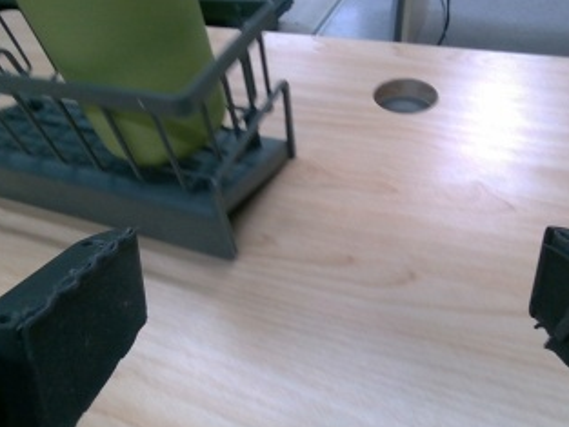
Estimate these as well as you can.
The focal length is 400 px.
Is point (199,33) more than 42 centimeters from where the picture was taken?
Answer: no
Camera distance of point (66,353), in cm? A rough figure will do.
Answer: 6 centimeters
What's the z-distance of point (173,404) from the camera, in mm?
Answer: 177 millimeters
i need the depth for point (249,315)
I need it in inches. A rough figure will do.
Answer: 8 inches
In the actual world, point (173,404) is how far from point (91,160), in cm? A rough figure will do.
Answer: 14 centimeters
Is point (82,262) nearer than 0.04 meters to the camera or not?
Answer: no
